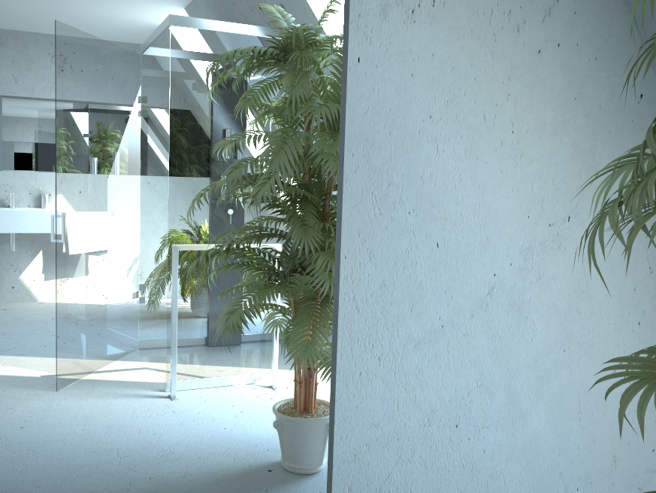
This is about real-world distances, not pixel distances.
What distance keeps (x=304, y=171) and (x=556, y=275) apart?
855 mm

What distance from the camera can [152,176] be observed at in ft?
4.88

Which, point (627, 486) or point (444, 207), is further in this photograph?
point (627, 486)

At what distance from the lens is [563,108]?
6.33 feet

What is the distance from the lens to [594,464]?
6.98ft

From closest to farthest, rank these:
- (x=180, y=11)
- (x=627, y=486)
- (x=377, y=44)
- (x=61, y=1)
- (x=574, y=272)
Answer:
(x=61, y=1), (x=180, y=11), (x=377, y=44), (x=574, y=272), (x=627, y=486)

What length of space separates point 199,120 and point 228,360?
0.57 m

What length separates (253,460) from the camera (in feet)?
5.45

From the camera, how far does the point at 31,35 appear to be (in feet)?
4.45

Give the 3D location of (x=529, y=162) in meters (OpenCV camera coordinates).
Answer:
(0.57, -0.24, 1.90)

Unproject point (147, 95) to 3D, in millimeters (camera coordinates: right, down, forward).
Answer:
(-399, -332, 1465)

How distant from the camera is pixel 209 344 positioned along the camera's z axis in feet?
5.19

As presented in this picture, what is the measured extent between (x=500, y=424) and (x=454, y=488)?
225 mm

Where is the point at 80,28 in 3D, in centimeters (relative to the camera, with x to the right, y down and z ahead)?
(-52, -46, 139)

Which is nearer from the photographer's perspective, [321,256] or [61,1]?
[61,1]

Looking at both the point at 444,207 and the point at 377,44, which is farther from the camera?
the point at 444,207

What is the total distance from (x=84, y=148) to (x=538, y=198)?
1.24m

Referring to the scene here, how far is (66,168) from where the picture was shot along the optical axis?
1411 mm

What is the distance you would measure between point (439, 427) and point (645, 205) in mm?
1098

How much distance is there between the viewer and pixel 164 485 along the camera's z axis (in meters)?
1.57

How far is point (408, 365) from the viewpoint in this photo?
1801mm

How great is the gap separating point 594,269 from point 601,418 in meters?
0.48

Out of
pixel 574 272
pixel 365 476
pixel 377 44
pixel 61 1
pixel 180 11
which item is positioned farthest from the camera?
pixel 574 272
